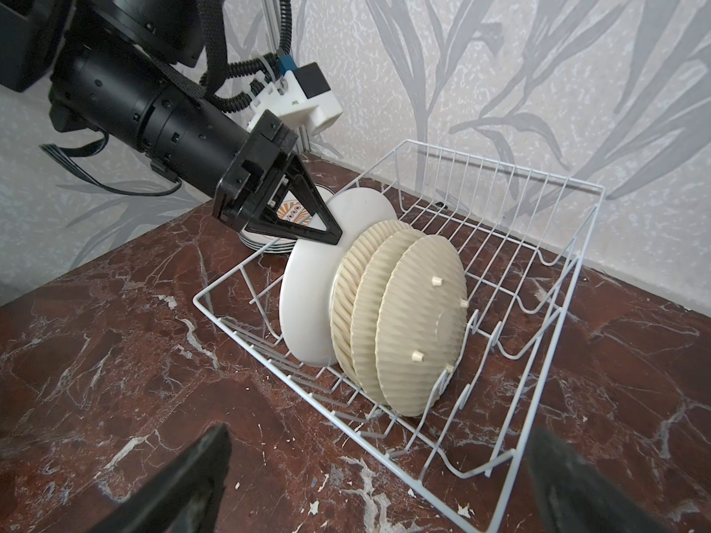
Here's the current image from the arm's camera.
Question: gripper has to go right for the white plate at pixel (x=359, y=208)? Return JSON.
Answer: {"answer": false}

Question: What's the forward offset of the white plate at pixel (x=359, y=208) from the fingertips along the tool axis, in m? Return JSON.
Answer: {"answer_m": 0.240}

